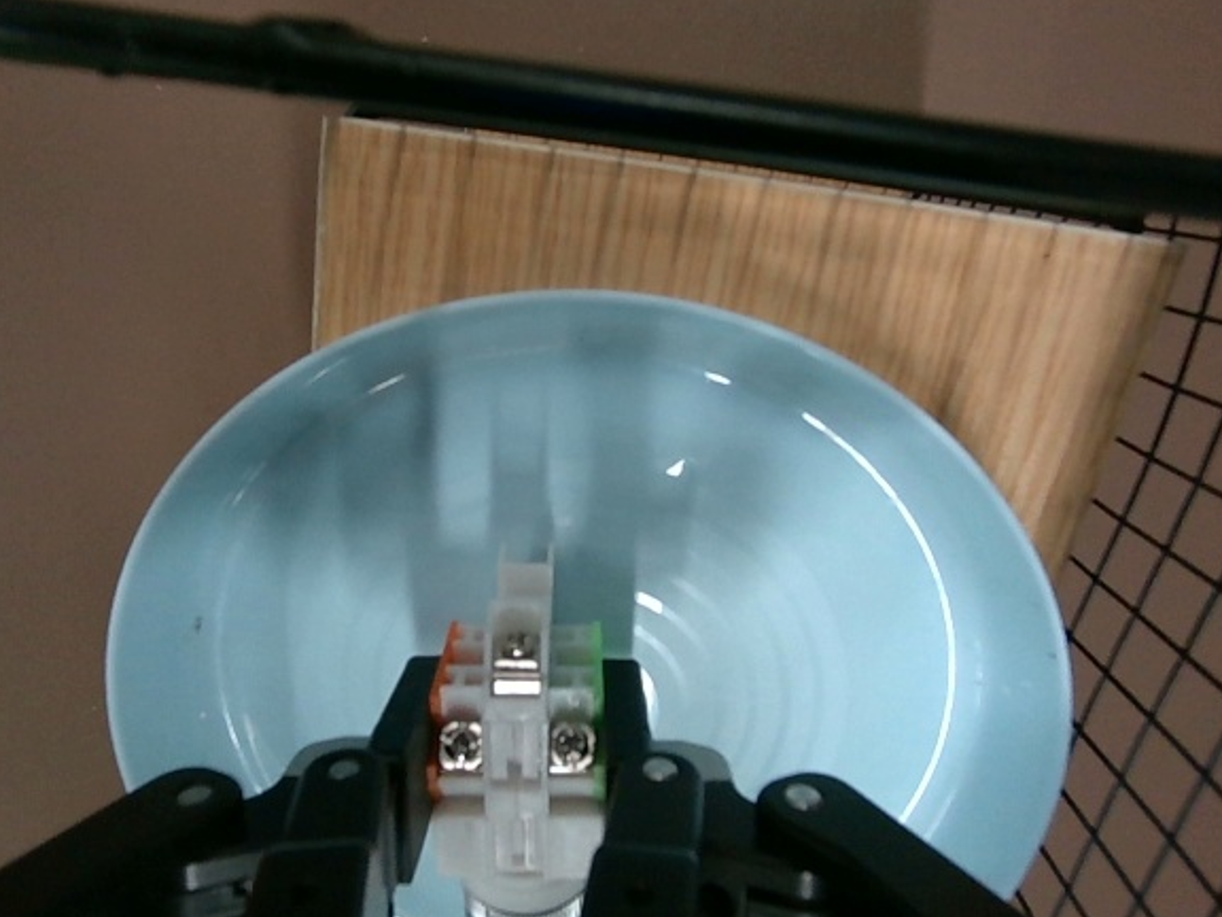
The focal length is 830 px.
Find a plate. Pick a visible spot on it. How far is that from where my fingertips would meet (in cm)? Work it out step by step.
Where the fingertips would meet: at (521, 736), depth ≈ 16.4 cm
Plate: at (824, 586), depth ≈ 16.2 cm
Forward = object depth - fingertip depth = 16.2 - 16.4 = -0.2 cm
Right of the fingertips ≈ 6.0 cm
Down from the fingertips ≈ -3.0 cm
Straight-line distance = √(forward² + right² + down²) = √((-0.2)² + 6.0² + (-3.0)²) = 6.7 cm
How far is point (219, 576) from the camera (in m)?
0.164
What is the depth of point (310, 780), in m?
0.116
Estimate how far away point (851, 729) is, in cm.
17.1
